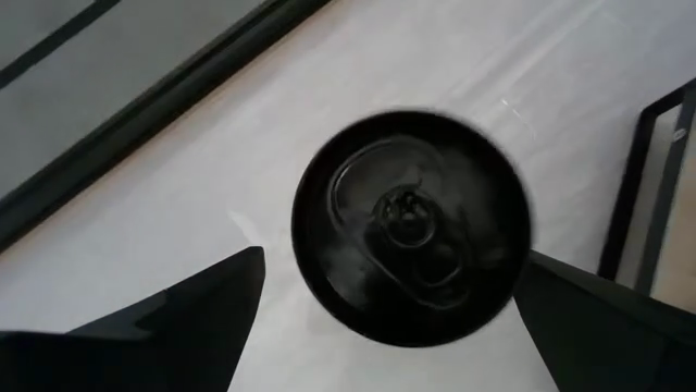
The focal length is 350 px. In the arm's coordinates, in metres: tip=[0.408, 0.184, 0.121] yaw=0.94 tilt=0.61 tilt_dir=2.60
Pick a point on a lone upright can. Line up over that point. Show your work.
Lone upright can: pixel (411, 227)
Going straight down, the gripper lands at: (383, 260)
Gap right in the picture ~ 0.005 m
Gap up in the picture ~ 0.005 m
Picture right, in the arm's axes = (cos(yaw), sin(yaw)) = (cos(0.94), sin(0.94)) = (0.590, 0.808)
Picture up, in the arm's axes = (-sin(yaw), cos(yaw)) = (-0.808, 0.590)
Move = gap right * picture right + gap up * picture up = 0.005 * (0.590, 0.808) + 0.005 * (-0.808, 0.590) = (-0.001, 0.007) m
Goal = tip + move = (0.408, 0.184) + (-0.001, 0.007) = (0.407, 0.191) m
Distance to move = sqrt((-0.001)**2 + 0.007**2) = 0.007 m
Lined up before moving (within 0.02 m)? 0.007 < 0.02, so yes
